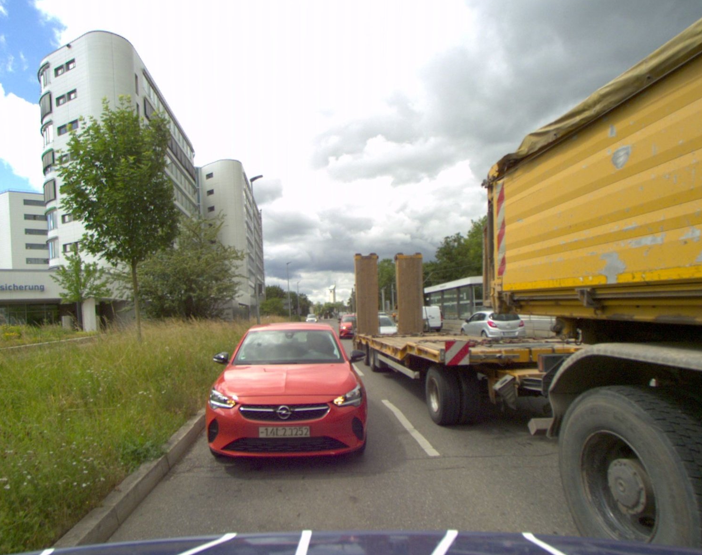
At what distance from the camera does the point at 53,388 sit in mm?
5381

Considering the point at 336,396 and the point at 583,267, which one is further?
the point at 336,396

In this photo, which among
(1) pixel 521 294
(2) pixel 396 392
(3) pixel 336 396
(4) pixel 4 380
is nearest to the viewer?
(1) pixel 521 294

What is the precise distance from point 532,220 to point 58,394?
6137 mm

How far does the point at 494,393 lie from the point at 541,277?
2.79 meters

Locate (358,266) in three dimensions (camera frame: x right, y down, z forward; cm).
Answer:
(19, -34, 1452)

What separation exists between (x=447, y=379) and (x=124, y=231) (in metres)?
8.74

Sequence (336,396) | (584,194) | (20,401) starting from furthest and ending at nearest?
(20,401)
(336,396)
(584,194)

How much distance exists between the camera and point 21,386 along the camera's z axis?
18.0 feet

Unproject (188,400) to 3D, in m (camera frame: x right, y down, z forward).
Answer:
(-2.69, 2.01, 6.70)

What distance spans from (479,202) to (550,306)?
126 centimetres

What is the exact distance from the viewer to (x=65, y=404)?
5398 mm

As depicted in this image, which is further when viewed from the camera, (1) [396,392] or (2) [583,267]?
(1) [396,392]

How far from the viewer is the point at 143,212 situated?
34.8 feet

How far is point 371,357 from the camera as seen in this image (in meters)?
11.3

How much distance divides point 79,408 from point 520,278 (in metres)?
5.46

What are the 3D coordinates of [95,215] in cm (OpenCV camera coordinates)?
(-610, -146, 984)

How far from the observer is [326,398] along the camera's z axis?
165 inches

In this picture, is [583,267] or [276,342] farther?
[276,342]

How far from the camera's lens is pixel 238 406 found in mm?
4010

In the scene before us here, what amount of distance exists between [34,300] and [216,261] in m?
26.5

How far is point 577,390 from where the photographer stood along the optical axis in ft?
8.70

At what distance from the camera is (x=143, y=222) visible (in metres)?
12.0
